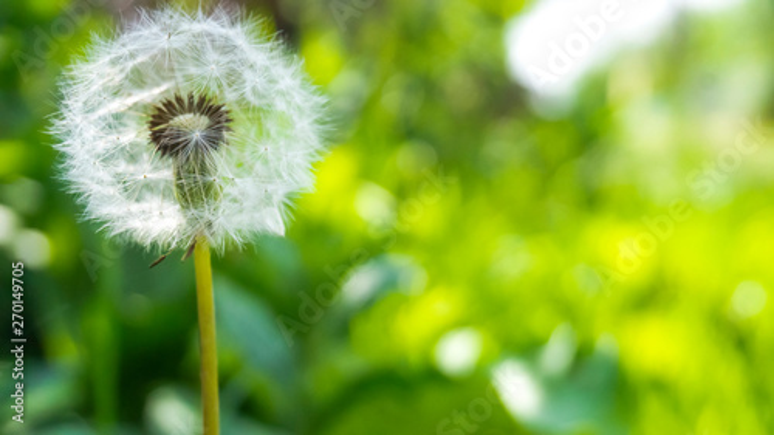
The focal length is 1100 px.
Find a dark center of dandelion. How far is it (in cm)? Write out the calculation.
Location: (192, 150)
Opposite edges: (183, 96), (205, 232)
Apparent span = sqrt((205 - 183)^2 + (232 - 96)^2) = 138 px
Real span ≈ 2.3 cm
Depth = focal length * real span / apparent span = 1100 * 2.3 / 138 = 18.3 cm
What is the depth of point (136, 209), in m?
0.207
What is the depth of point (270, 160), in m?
0.216
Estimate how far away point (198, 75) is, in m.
0.208
